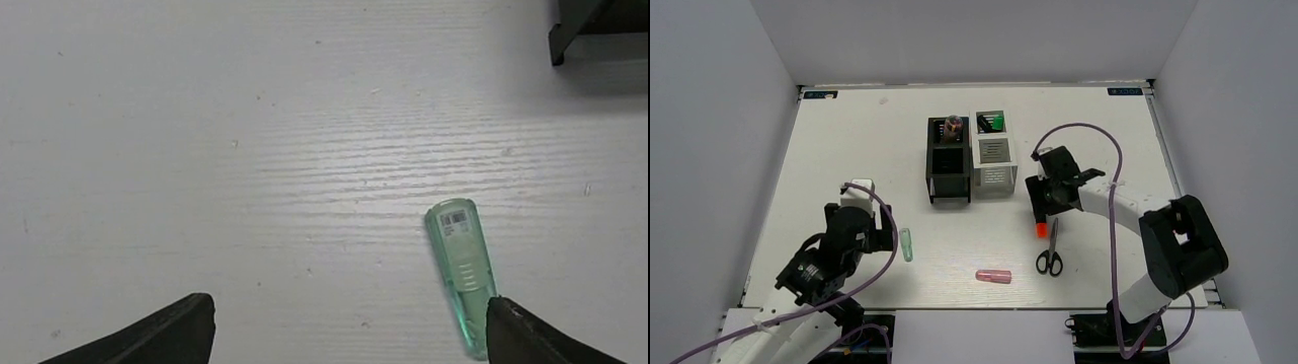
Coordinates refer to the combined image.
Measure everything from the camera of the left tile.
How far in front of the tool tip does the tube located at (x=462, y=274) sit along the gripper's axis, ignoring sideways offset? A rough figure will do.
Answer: 8 centimeters
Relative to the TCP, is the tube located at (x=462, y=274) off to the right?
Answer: yes
